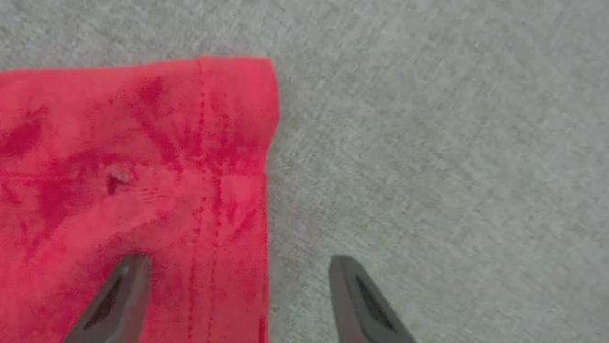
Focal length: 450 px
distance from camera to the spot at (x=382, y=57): 115 mm
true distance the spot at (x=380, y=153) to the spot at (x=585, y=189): 59 mm
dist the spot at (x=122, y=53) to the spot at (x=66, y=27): 12 mm
